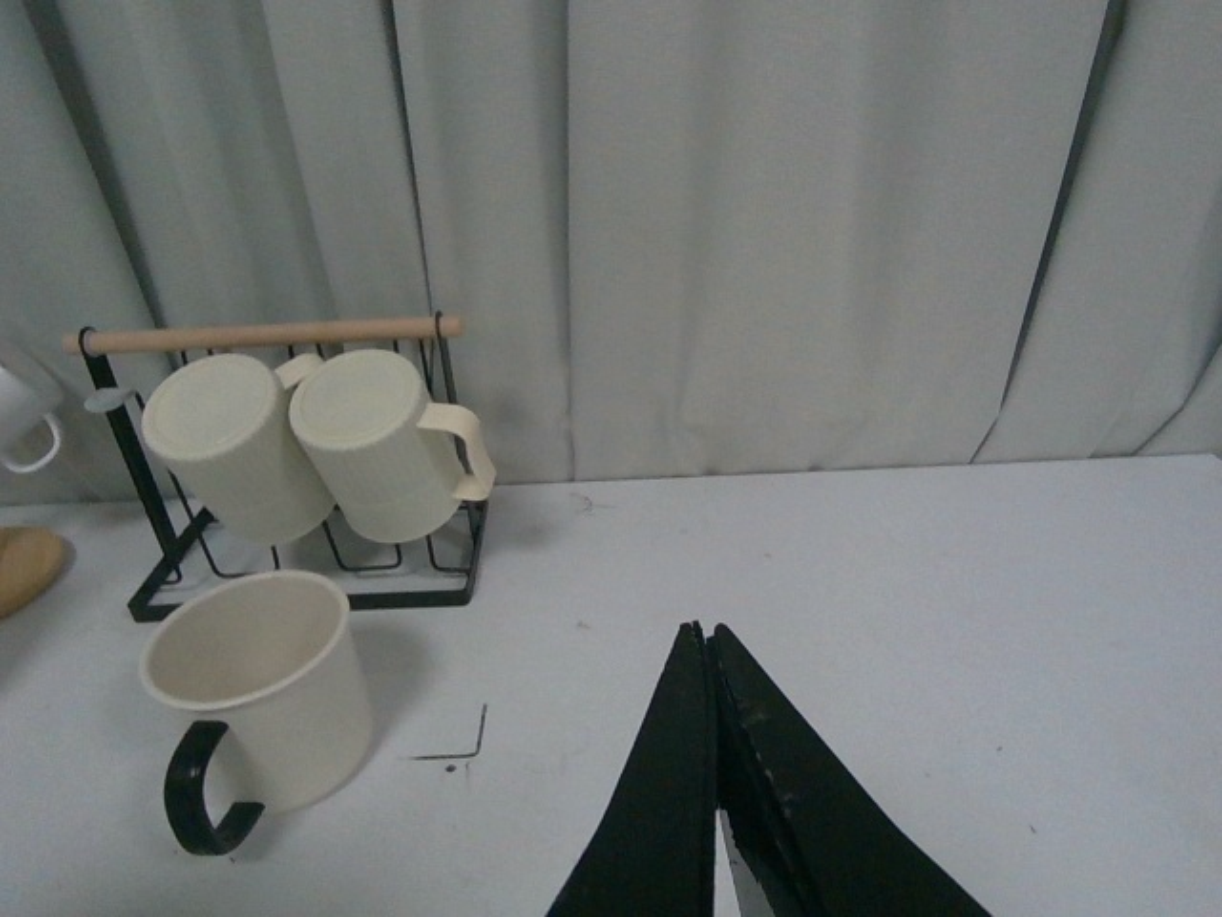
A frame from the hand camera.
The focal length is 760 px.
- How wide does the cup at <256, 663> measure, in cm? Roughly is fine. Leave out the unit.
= 8
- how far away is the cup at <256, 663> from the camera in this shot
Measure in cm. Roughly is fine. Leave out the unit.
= 41
